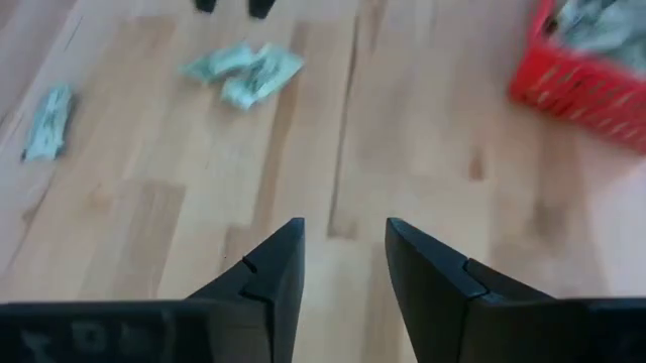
Advance the TCP 3 cm along its approach direction: would it remain short of the red basket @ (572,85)?
Answer: yep
Which way is the red basket from the gripper, left or right?
Answer: right
